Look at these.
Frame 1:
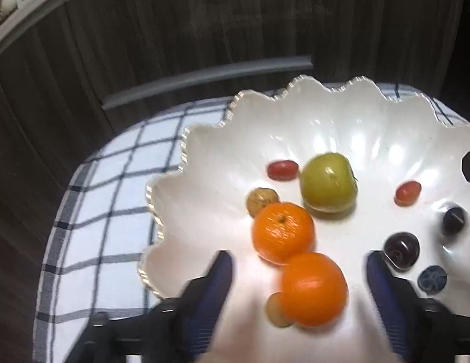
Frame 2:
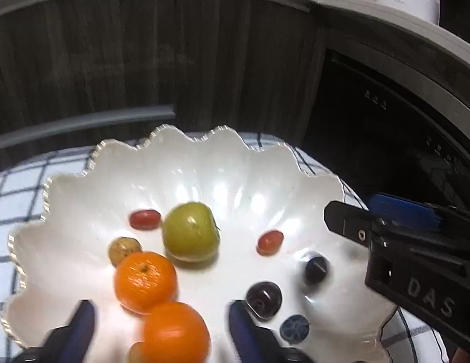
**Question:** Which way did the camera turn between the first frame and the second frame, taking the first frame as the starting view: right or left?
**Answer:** Right.

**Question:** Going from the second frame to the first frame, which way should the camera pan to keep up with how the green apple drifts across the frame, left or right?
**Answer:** Right.

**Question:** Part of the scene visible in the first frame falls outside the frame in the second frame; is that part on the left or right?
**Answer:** Left.

